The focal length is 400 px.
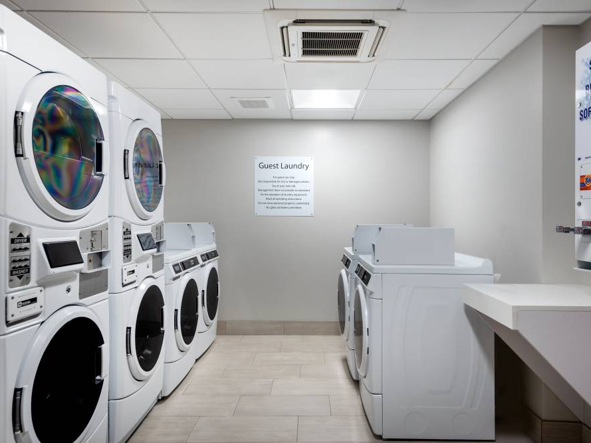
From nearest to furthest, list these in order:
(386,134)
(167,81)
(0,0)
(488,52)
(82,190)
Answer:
(82,190)
(0,0)
(488,52)
(167,81)
(386,134)

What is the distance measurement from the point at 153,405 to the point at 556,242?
8.65ft

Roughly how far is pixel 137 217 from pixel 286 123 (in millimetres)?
2404

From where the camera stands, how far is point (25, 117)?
4.40 feet

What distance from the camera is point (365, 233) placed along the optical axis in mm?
2987

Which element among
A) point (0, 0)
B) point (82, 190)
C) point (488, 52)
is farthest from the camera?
point (488, 52)

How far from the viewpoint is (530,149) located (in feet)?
7.49

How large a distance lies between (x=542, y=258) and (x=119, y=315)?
229cm

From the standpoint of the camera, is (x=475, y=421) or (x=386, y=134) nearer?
(x=475, y=421)

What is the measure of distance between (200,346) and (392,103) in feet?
9.09

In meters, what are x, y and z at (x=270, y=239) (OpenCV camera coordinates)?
(-0.26, 0.19, 4.30)

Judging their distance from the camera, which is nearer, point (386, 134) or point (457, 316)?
point (457, 316)

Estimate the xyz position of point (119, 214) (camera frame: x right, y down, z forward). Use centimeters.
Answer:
(-89, -4, 204)

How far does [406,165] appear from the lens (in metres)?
4.25

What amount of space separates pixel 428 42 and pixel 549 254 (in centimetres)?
142

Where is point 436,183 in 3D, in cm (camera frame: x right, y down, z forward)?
(144, -39, 402)

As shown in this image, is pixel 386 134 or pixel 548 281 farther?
pixel 386 134

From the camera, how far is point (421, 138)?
167 inches

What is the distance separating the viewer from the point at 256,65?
2.78 meters

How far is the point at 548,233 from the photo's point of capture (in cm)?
217

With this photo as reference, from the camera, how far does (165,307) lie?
2.78 metres

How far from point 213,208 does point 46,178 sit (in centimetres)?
286

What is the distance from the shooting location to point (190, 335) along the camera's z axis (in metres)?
3.16
